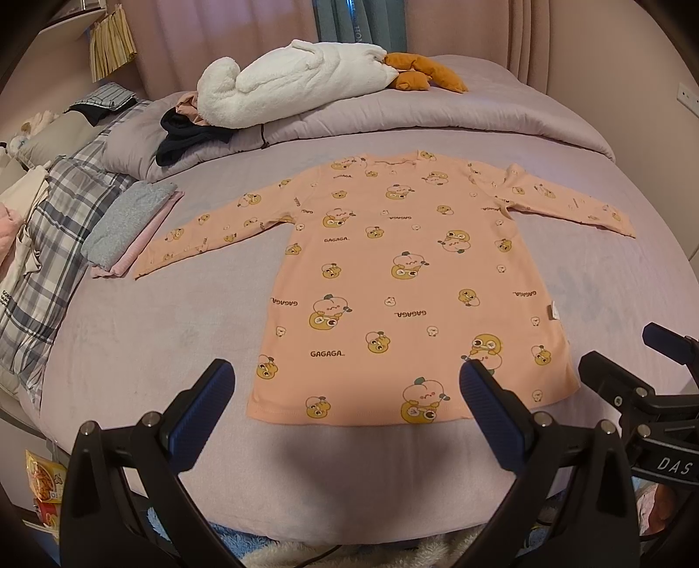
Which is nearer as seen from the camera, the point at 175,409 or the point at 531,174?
the point at 175,409

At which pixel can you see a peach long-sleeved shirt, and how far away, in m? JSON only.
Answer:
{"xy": [405, 279], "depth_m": 0.314}

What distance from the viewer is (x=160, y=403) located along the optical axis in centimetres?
24.6

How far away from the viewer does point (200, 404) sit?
0.077m

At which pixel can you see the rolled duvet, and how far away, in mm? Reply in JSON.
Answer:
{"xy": [437, 118], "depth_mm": 533}

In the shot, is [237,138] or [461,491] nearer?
[461,491]

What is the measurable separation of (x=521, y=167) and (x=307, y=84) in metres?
0.502

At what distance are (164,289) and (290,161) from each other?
14.71 inches

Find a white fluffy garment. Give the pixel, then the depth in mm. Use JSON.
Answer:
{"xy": [284, 83], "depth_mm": 468}

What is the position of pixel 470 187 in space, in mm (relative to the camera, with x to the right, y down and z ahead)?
(205, -171, 411)

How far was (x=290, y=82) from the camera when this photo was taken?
471 mm

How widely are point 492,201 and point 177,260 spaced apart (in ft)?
1.781

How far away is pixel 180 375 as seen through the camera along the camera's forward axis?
26.9cm

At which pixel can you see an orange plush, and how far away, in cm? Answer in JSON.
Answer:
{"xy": [419, 74], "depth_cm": 60.7}

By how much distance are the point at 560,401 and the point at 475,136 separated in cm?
59.9

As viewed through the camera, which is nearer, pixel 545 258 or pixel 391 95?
pixel 545 258

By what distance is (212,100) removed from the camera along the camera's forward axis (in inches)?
17.81

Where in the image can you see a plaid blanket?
(64, 251)

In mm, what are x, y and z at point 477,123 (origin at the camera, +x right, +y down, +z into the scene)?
(315, -407, 530)

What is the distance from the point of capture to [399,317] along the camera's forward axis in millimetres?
285

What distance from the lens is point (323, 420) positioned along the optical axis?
8.87 inches

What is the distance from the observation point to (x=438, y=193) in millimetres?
411
